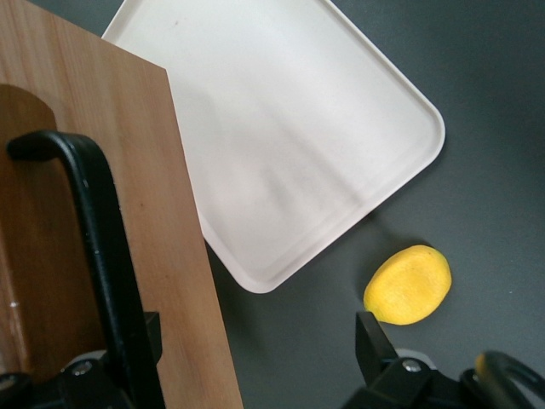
The lemon lies roughly 7 inches from the fingertips.
